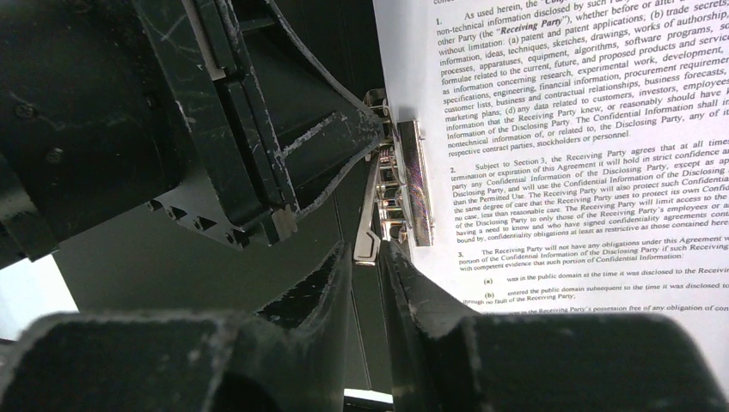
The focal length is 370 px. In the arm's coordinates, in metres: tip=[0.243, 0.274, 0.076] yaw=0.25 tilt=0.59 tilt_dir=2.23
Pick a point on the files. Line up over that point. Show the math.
Files: at (568, 129)
Where the gripper would land: (394, 203)
Offset right in the picture ≈ 0.082 m
Offset up in the picture ≈ 0.042 m
Picture right, in the arm's axes = (cos(yaw), sin(yaw)) = (cos(0.25), sin(0.25)) = (0.969, 0.247)
Picture up, in the arm's axes = (-sin(yaw), cos(yaw)) = (-0.247, 0.969)
Move = offset right × picture right + offset up × picture up = 0.082 × (0.969, 0.247) + 0.042 × (-0.247, 0.969) = (0.069, 0.061) m
New position = tip + move = (0.243, 0.274) + (0.069, 0.061) = (0.312, 0.335) m
Length of the move = √(0.069² + 0.061²) = 0.092 m
Lined up already (within 0.02 m)? 0.092 ≥ 0.02, so no
